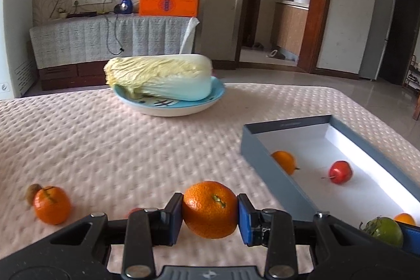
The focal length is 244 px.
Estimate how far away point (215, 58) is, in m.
2.169
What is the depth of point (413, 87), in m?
2.937
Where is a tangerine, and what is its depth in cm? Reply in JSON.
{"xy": [210, 209], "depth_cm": 13.0}
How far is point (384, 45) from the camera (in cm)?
264.2
